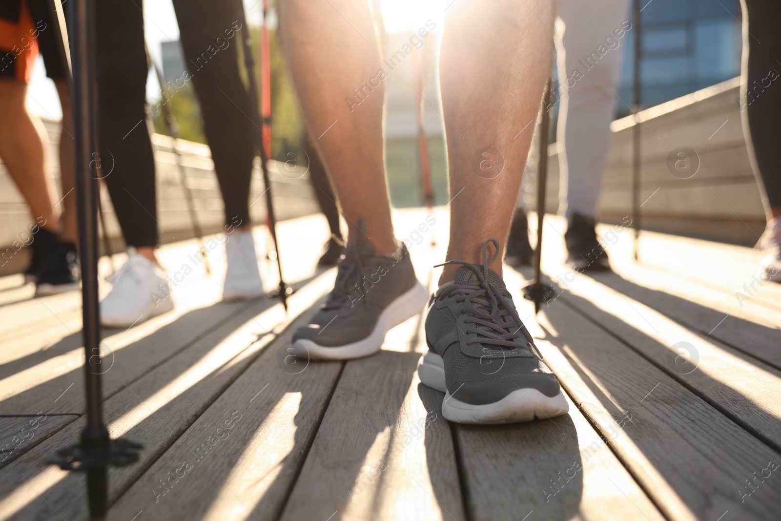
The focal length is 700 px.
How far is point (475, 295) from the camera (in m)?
0.744
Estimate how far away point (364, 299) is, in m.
0.919
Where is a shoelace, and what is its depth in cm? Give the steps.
Position in the image: (489, 307)
Endpoints: (468, 263), (511, 347)
Span in pixels = √((511 - 468)² + (347 - 263)²) = 94 px
Physical span ≈ 9.9 cm
Distance = focal length · physical span / span in pixels = 700 · 9.9 / 94 = 73.7 cm
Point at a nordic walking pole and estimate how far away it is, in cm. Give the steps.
Position in the image: (542, 181)
Endpoints: (537, 312), (549, 78)
Span in pixels = √((549 - 537)² + (312 - 78)²) = 234 px
Physical span ≈ 35.0 cm
Distance = focal length · physical span / span in pixels = 700 · 35.0 / 234 = 104.7 cm
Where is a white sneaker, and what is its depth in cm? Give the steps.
Position in the image: (136, 294)
Endpoints: (105, 325), (161, 268)
Span in pixels = √((161 - 105)² + (325 - 268)²) = 80 px
Physical span ≈ 13.7 cm
Distance = focal length · physical span / span in pixels = 700 · 13.7 / 80 = 119.9 cm
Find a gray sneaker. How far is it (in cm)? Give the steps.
Position in the image: (485, 353)
Endpoints: (447, 262), (516, 420)
Span in pixels = √((516 - 447)² + (420 - 262)²) = 172 px
Physical span ≈ 17.4 cm
Distance = focal length · physical span / span in pixels = 700 · 17.4 / 172 = 70.8 cm
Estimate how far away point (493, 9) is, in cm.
73.8
